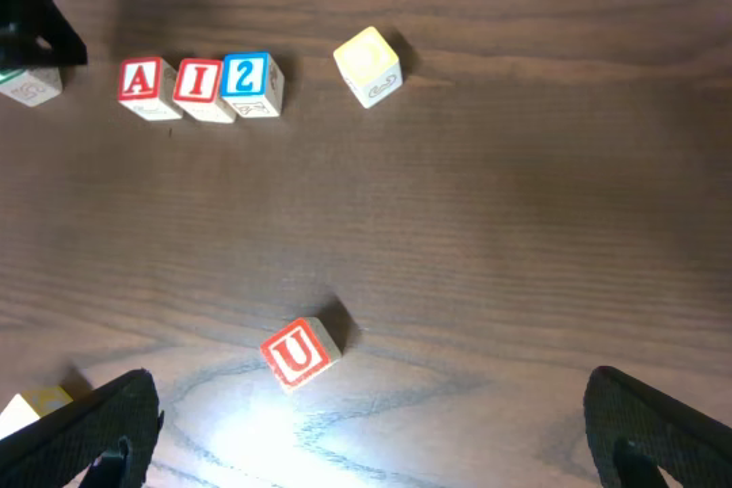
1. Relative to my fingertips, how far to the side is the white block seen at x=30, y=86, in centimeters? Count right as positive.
-24.3
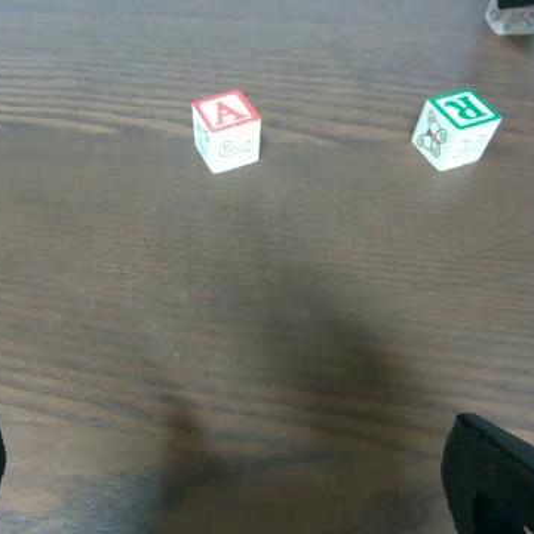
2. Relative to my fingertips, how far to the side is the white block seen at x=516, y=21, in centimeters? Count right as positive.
22.0
